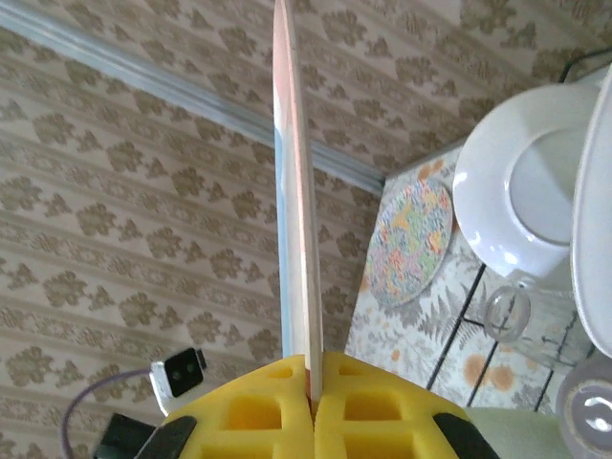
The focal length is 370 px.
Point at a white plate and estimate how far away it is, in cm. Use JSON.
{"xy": [517, 164], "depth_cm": 34.4}
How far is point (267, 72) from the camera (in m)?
0.70
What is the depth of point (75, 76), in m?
0.76
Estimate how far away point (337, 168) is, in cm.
93.7
